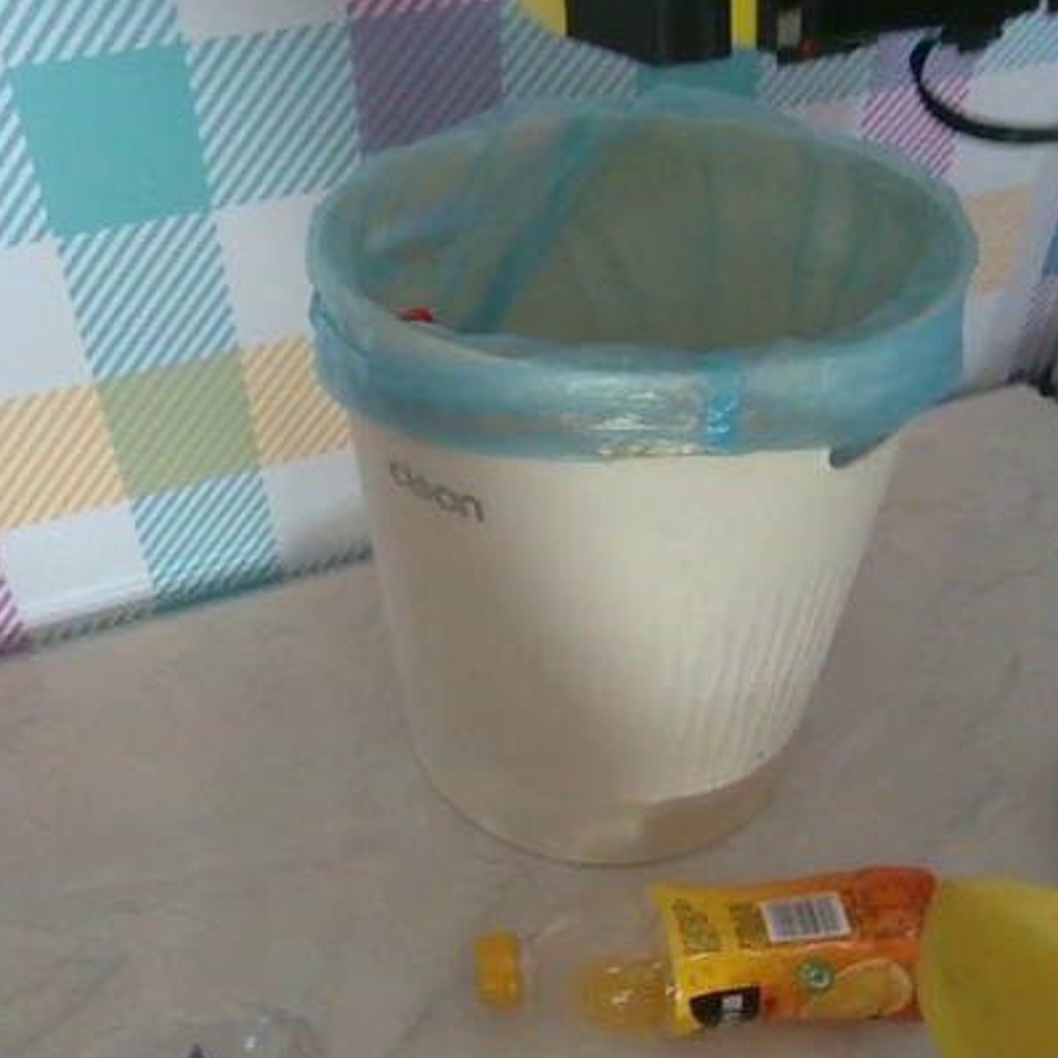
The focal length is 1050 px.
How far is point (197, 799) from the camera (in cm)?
57.7
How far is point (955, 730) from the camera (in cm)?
58.9
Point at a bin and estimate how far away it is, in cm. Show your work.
Pixel: (693, 298)
Edge pixels: (625, 99), (700, 843)
Size in the image = sqrt((700 - 625)^2 + (843 - 99)^2) = 748 px
True size ≈ 37.4 cm
Distance from the camera = focal length * true size / size in the image = 1050 * 37.4 / 748 = 52.5 cm
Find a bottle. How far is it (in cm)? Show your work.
Pixel: (674, 961)
Edge pixels: (703, 886), (712, 1026)
Size in the image = sqrt((712 - 703)^2 + (1026 - 886)^2) = 140 px
True size ≈ 5.6 cm
Distance from the camera = focal length * true size / size in the image = 1050 * 5.6 / 140 = 42.0 cm
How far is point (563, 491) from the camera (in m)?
0.359
